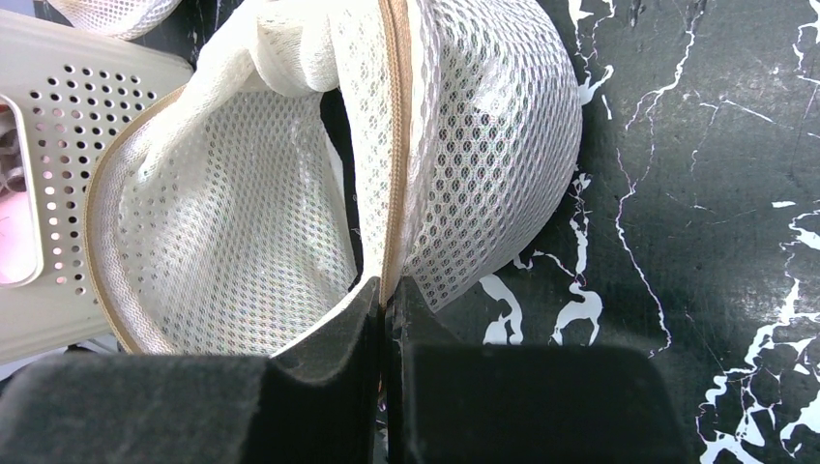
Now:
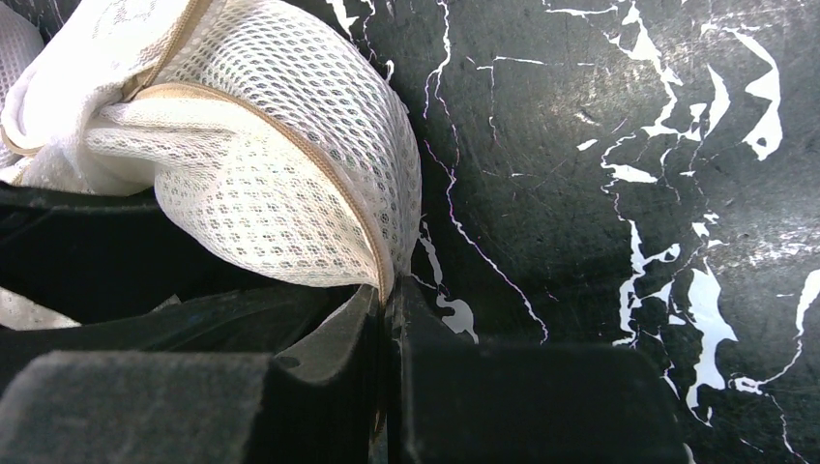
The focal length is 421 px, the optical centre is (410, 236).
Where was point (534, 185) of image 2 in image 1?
[713, 221]
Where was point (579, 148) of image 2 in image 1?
[774, 204]
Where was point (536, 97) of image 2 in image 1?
[750, 148]
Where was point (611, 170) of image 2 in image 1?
[797, 232]
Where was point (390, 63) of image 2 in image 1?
[609, 68]
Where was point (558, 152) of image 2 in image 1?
[750, 201]
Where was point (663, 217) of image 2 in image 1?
out of view
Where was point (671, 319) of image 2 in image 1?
[797, 367]
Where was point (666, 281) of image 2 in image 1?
[807, 337]
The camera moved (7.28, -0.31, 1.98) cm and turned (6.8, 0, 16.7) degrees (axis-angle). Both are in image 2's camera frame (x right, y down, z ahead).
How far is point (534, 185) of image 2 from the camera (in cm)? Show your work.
In image 1: (713, 221)
Lens distortion: small
With the camera's turn undone = (713, 221) rotated by (-6.8, 0, -16.7) degrees = (700, 185)
Shift in x = 700 - 534 = 166 px
Pixels from centre = 700 - 410 = 290 px
Depth = (focal length × move right - pixels from centre × move ahead) / shift = (421 × 7.28 - 290 × 1.98) / 166 = (3064.88 - 574.2) / 166 = 2490.68 / 166 = 15.0 cm
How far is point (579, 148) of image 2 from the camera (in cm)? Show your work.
In image 1: (774, 204)
Lens distortion: small
With the camera's turn undone = (774, 204) rotated by (-6.8, 0, -16.7) degrees = (751, 152)
Shift in x = 751 - 579 = 172 px
Pixels from centre = 751 - 410 = 341 px
Depth = (focal length × move right - pixels from centre × move ahead) / shift = (421 × 7.28 - 341 × 1.98) / 172 = (3064.88 - 675.18) / 172 = 2389.7 / 172 = 13.9 cm
